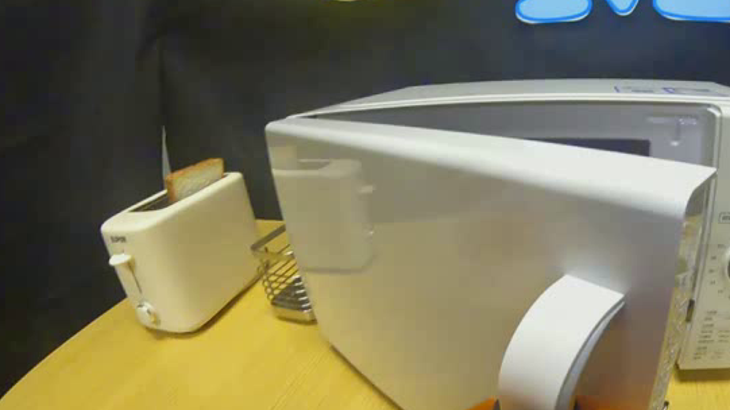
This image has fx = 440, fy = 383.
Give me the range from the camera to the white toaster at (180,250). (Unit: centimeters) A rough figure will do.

50 cm

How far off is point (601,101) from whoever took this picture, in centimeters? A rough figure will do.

24 cm

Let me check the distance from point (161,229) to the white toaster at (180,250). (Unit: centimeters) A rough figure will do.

4 cm

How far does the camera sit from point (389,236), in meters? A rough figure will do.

0.21 m

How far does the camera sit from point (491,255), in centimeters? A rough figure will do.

15 cm

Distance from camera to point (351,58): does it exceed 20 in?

yes

